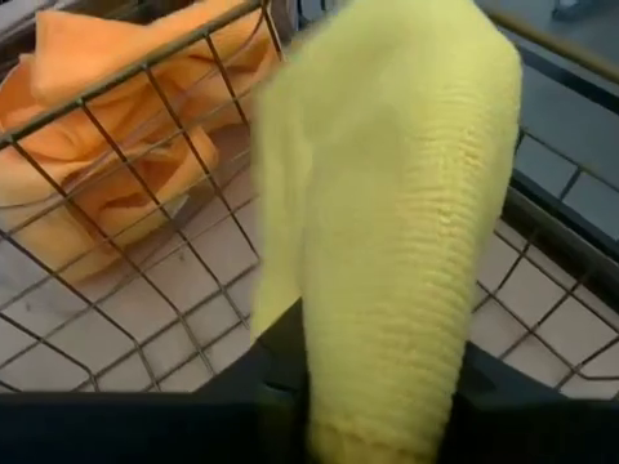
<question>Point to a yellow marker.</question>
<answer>I can't spot any yellow marker.</answer>
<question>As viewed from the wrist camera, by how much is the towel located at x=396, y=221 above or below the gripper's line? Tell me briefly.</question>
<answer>Should be 3 centimetres up.</answer>
